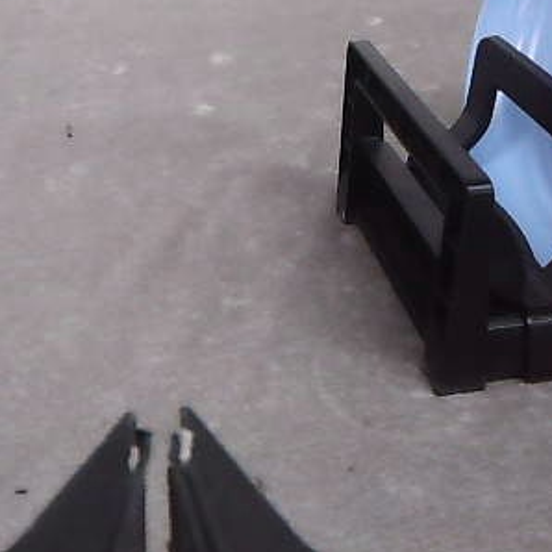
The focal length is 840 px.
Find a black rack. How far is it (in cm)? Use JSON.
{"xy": [497, 315], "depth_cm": 27.3}
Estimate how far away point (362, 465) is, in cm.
25.8
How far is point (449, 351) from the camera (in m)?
0.272
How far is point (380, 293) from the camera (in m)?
0.328
